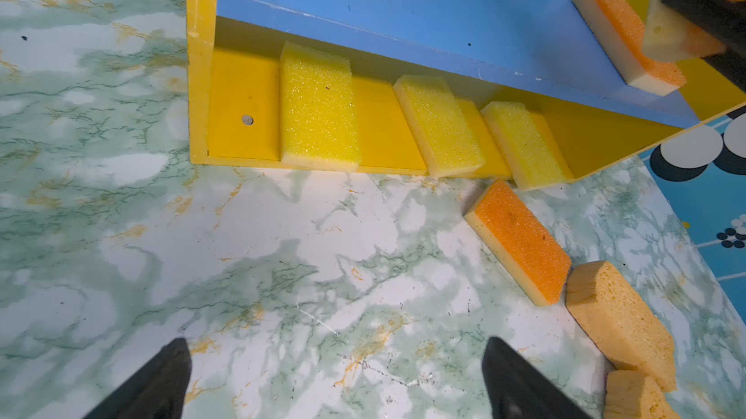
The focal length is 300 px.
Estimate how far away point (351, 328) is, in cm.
23.5
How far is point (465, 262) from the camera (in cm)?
30.7
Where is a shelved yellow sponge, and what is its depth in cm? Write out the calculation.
Pixel: (520, 133)
Opposite edges: (505, 102), (547, 186)
Size in the image = sqrt((547 - 505)^2 + (186 - 102)^2) = 94 px
Actual size ≈ 11.6 cm
Depth = focal length * actual size / size in the image = 300 * 11.6 / 94 = 37.0 cm
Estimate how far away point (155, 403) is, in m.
0.080
